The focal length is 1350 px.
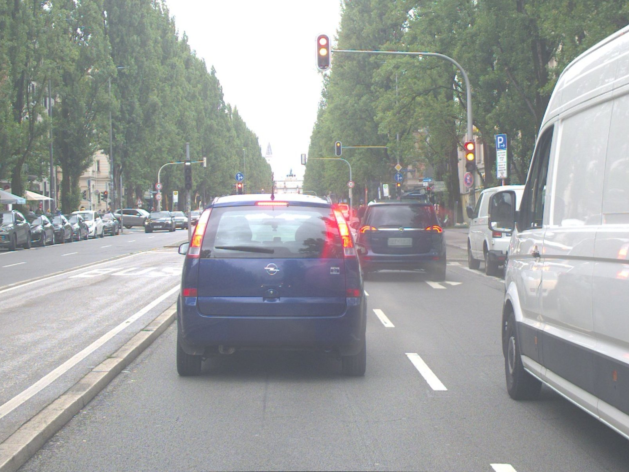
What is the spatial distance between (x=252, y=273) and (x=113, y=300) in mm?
8535

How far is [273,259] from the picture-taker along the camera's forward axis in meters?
11.4

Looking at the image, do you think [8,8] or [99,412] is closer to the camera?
[99,412]

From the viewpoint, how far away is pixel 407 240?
26.7 m

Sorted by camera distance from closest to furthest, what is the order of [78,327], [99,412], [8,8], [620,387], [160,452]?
[620,387]
[160,452]
[99,412]
[78,327]
[8,8]

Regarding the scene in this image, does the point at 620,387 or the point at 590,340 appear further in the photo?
the point at 590,340

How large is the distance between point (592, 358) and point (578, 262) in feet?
2.45

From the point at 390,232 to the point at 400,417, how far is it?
17.1m

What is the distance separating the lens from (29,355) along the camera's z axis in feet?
41.0

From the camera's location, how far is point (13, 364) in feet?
38.5

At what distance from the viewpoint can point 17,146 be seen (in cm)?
7394

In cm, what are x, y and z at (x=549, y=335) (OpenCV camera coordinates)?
(158, 67, 906)

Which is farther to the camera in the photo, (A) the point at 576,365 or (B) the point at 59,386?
(B) the point at 59,386

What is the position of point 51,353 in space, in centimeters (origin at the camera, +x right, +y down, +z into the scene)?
(-251, 111, 1281)

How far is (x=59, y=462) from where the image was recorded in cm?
782

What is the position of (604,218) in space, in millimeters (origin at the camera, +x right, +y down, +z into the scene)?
(1644, -101, 7656)

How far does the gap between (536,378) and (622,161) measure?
3.23 meters

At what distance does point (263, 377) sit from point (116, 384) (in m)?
1.33

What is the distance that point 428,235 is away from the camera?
26.6 metres

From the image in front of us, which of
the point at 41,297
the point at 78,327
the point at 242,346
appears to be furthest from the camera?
the point at 41,297

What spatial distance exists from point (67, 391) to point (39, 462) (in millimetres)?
2302

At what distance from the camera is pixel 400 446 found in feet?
27.8

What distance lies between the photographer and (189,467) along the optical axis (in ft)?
25.4
